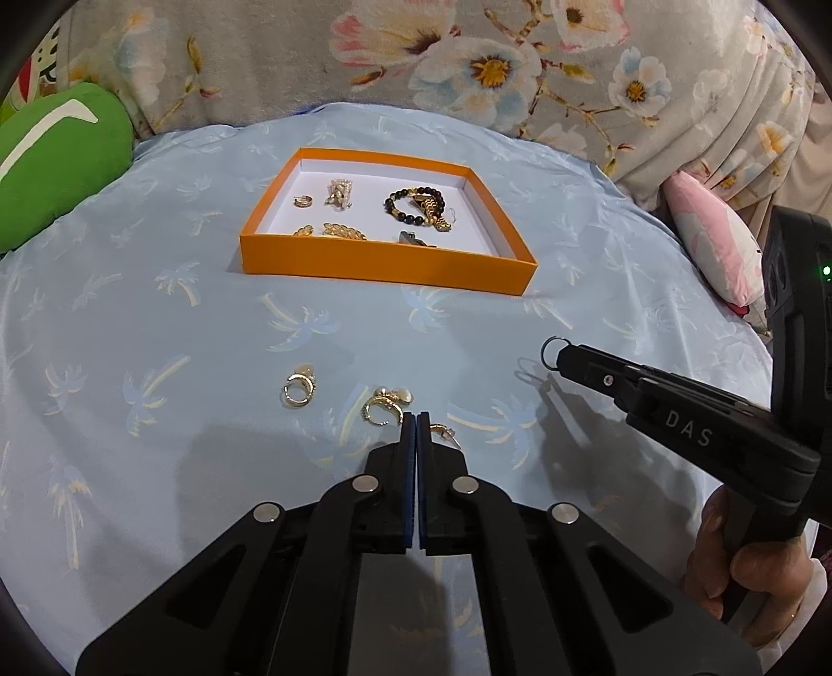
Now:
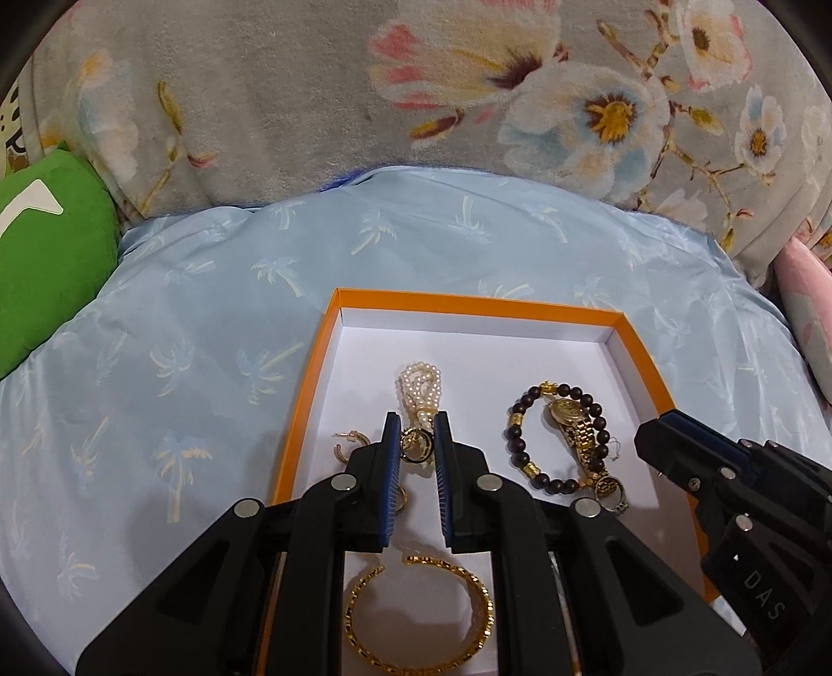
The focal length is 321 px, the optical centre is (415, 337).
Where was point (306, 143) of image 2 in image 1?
[282, 85]
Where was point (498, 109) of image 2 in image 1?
[409, 67]
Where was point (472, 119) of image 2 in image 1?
[392, 73]
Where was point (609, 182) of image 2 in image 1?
[492, 115]
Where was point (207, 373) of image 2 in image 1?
[221, 187]
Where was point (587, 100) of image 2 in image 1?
[472, 60]
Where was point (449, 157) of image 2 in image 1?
[375, 97]
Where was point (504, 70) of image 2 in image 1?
[414, 43]
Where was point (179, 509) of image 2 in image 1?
[200, 231]
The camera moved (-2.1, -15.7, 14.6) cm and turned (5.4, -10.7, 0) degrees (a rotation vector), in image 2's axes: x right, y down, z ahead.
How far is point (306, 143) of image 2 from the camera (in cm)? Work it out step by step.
Match in image 1: (282, 85)
Lens distortion: too large to triangulate
Estimated depth ~ 27.8 cm
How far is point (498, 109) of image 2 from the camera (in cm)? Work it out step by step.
Match in image 1: (409, 67)
Lens distortion: too large to triangulate
Estimated depth ~ 25.9 cm
